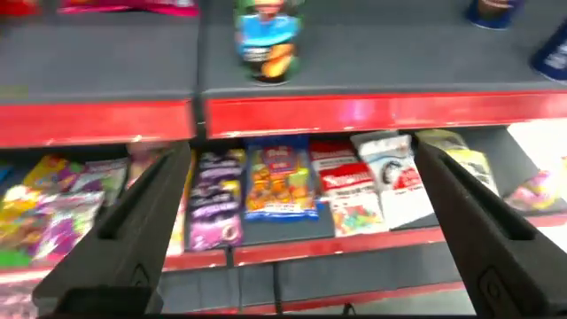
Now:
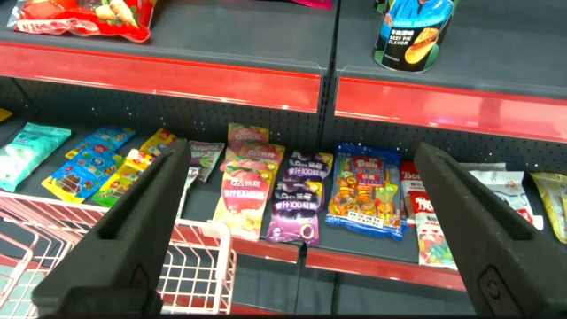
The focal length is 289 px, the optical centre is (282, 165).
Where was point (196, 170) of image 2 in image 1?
[98, 195]
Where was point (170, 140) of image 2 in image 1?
[62, 166]
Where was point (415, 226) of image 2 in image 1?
[327, 203]
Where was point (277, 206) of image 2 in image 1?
[196, 213]
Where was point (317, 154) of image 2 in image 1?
[228, 151]
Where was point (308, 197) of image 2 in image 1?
[225, 197]
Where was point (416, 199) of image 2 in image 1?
[325, 178]
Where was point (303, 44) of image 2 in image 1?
[166, 66]
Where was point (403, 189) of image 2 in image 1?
[314, 170]
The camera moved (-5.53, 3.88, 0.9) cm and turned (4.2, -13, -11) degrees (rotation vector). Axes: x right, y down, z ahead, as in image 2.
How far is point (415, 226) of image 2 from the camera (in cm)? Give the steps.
Match in image 1: (327, 203)
Lens distortion: small
With the camera's turn undone = (327, 203) rotated by (-4.2, 13, 11) degrees = (388, 243)
Parallax in x = 388 − 415 = -27 px
Pixels from centre = 388 − 282 = 106 px
Depth = (focal length × move right − pixels from centre × move ahead) / parallax = (289 × (-5.53) − 106 × 0.9) / (-27) = (-1598.17 − 95.4) / (-27) = -1693.57 / (-27) = 62.7 cm
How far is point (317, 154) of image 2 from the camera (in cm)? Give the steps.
Match in image 1: (228, 151)
Lens distortion: small
With the camera's turn undone = (228, 151) rotated by (-4.2, 13, 11) degrees = (295, 169)
Parallax in x = 295 − 317 = -22 px
Pixels from centre = 295 − 282 = 13 px
Depth = (focal length × move right − pixels from centre × move ahead) / parallax = (289 × (-5.53) − 13 × 0.9) / (-22) = (-1598.17 − 11.7) / (-22) = -1609.87 / (-22) = 73.2 cm
